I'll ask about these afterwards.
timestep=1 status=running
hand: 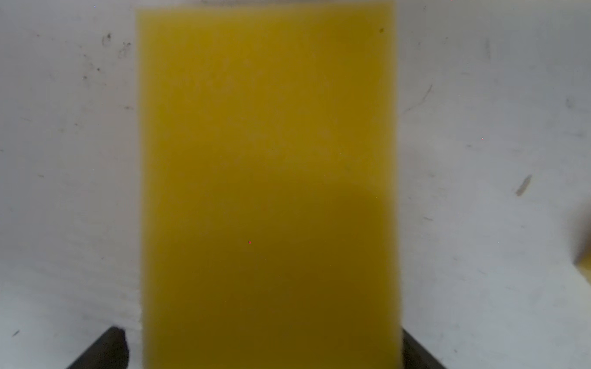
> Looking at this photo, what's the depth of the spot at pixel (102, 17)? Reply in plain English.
The depth is 9.6 cm.
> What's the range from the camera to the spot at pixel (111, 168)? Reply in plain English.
Roughly 10.0 cm.
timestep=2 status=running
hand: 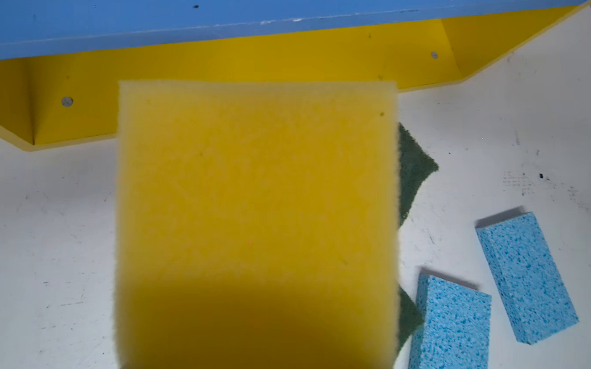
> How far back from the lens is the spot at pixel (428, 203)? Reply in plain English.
About 36.7 cm.
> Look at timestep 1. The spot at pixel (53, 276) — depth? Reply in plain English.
It's about 9.9 cm away.
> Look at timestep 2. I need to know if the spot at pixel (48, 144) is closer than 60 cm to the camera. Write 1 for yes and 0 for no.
1
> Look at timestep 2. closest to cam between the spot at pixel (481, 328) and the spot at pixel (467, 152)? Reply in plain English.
The spot at pixel (481, 328), I think.
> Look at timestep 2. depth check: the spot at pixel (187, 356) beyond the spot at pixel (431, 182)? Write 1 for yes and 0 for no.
0
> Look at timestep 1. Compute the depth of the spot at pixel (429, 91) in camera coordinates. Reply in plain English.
Close to 11.2 cm.
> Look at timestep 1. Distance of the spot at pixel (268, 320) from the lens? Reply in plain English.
Estimated at 8.1 cm.
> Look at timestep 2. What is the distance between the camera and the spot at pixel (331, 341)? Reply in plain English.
Around 7.8 cm.
